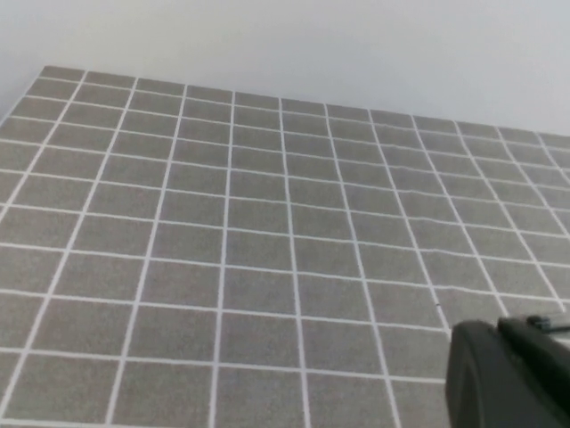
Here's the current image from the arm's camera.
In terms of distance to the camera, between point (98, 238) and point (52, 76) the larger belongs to point (52, 76).
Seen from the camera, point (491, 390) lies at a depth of 7.9 cm.
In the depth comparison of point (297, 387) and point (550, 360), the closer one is point (550, 360).
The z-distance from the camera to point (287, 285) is 34.1 cm.
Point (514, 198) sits 48.6 cm from the camera.
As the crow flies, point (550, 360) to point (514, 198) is 43.2 cm.
